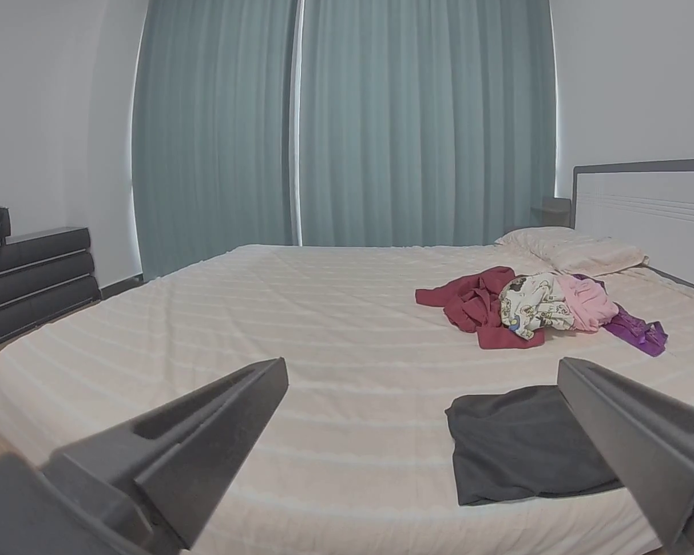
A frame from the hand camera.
The spot at [528, 168] appears at a camera distance of 1.63 metres.
The range from the camera to the spot at [214, 4] is 1.67 metres.
The distance of the spot at [528, 168] from the spot at [297, 213] is about 1.61 metres.
Of the spot at [161, 141] and the spot at [614, 335], the more remote from the camera is the spot at [161, 141].
The z-distance from the camera to the spot at [297, 213] is 2.02 metres.
The estimated depth of the spot at [271, 19] from the camera is 1.64 metres.
The 3D distance between the spot at [614, 335] and the spot at [161, 141] comes to 2.89 metres.
